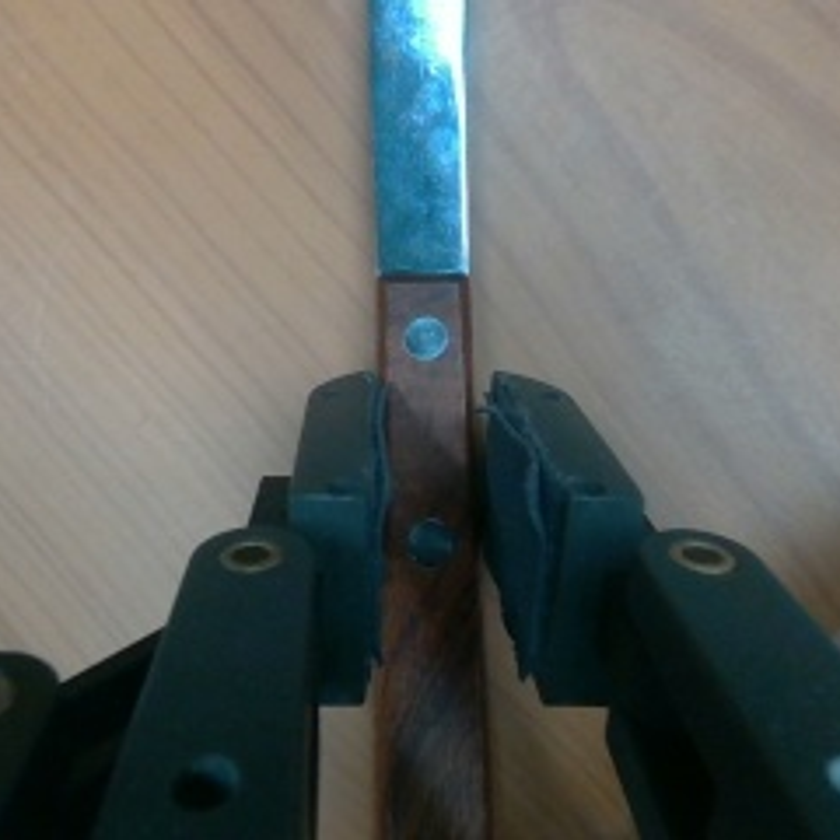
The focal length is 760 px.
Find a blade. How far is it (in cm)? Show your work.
Location: (418, 78)
Opposite edges: (376, 140), (464, 138)
Apparent size = sqrt((464 - 376)^2 + (140 - 138)^2) = 88 px
True size: about 1.1 cm
Depth = focal length * true size / apparent size = 760 * 1.1 / 88 = 9.5 cm
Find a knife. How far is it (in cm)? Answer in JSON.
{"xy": [428, 684], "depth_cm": 8.9}
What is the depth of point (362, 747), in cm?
9.5
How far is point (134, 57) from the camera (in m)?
0.120
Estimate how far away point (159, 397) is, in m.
0.115
